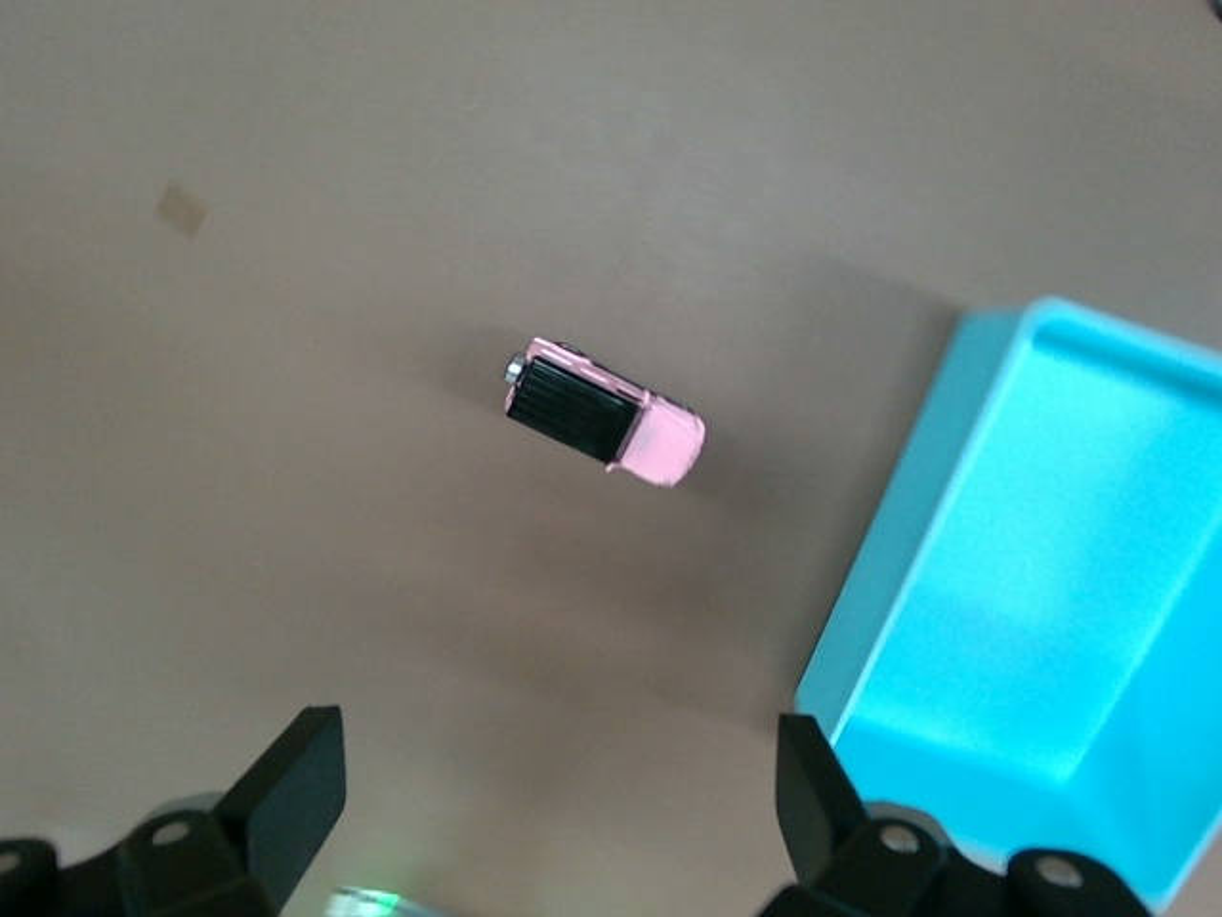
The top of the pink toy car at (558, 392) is 63 millimetres above the tabletop.
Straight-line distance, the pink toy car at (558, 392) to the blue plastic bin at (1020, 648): 379 millimetres.
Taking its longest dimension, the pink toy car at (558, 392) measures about 128 millimetres.
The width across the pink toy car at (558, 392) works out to 51 millimetres.
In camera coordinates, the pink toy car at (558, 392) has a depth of 432 millimetres.
